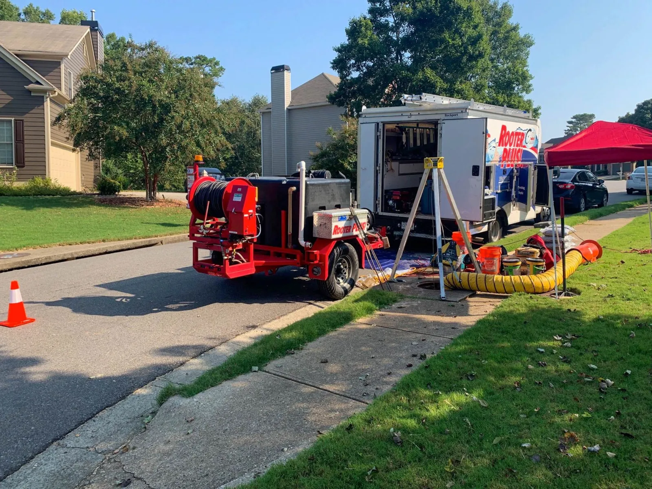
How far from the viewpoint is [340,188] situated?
8406 millimetres

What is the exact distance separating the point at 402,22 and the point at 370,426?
2499cm

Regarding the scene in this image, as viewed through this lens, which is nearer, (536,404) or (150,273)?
(536,404)

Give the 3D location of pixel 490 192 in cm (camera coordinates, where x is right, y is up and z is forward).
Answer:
(340, 107, 1142)

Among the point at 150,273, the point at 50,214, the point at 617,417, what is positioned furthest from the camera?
the point at 50,214

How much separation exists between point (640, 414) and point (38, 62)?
27777 mm

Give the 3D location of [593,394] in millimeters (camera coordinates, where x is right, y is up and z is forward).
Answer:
(2073, -1165, 4297)

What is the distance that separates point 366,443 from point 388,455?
20 cm

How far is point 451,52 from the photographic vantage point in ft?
83.1

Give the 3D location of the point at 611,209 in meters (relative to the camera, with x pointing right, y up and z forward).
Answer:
(9.40, 1.16, 18.20)

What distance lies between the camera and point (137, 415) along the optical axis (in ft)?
14.8

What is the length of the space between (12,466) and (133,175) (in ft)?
97.1

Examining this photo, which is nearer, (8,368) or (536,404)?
(536,404)

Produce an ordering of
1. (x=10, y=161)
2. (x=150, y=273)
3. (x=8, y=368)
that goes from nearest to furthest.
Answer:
1. (x=8, y=368)
2. (x=150, y=273)
3. (x=10, y=161)

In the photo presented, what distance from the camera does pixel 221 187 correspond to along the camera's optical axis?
7.59m

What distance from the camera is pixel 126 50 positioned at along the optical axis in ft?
66.8

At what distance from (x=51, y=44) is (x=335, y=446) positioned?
28.0 metres

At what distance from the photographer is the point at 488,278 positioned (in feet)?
25.4

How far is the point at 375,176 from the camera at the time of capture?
12.2 m

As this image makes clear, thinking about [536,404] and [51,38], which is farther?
[51,38]

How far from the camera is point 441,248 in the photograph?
7691mm

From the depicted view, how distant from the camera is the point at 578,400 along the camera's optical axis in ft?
13.8

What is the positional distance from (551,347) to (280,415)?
2807 millimetres
